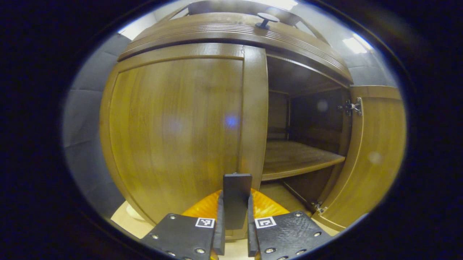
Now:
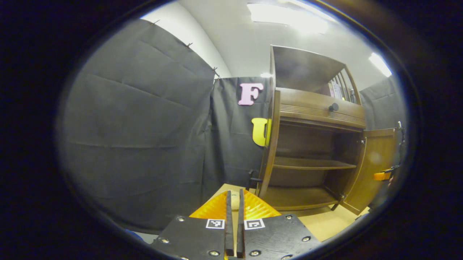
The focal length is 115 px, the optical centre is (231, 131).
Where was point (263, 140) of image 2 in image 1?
hidden
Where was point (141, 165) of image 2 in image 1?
out of view
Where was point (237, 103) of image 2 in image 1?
hidden
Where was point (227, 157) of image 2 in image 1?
hidden
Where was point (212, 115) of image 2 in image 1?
hidden
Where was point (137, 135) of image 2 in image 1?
out of view
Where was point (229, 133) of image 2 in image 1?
hidden
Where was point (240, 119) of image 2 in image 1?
hidden
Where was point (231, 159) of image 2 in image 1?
hidden
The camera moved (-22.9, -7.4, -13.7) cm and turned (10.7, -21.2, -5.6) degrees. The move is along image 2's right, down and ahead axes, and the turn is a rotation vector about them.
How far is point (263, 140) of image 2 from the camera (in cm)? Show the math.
Same point in image 1: hidden, so can't triangulate
Depth by eye ≈ 122.8 cm
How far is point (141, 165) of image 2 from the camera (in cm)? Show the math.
Same point in image 1: out of view, so can't triangulate
Depth by eye ≈ 57.6 cm
